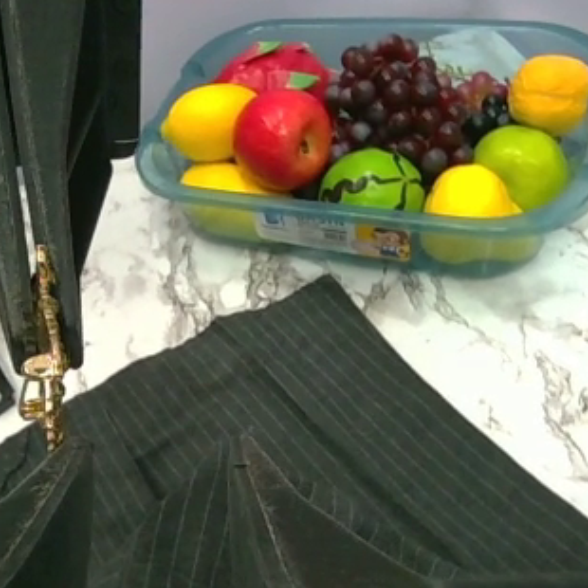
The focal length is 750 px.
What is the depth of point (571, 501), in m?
0.46
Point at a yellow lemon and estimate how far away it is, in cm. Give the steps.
Position in the image: (198, 126)
Opposite edges: (190, 160), (218, 84)
Size in the image = √((218 − 190)² + (160 − 84)²) = 81 px
True size ≈ 6.8 cm
Distance = focal length × true size / size in the image = 750 × 6.8 / 81 = 63.0 cm
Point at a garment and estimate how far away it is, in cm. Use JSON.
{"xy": [300, 376], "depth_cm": 55.6}
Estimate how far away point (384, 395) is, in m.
0.53
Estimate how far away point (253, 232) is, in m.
0.62
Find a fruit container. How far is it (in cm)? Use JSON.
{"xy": [469, 247], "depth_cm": 54.5}
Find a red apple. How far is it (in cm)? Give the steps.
Position in the image: (283, 129)
Opposite edges: (282, 90), (282, 190)
Size in the image = 190 − 90 = 100 px
True size ≈ 7.8 cm
Distance = focal length × true size / size in the image = 750 × 7.8 / 100 = 58.5 cm
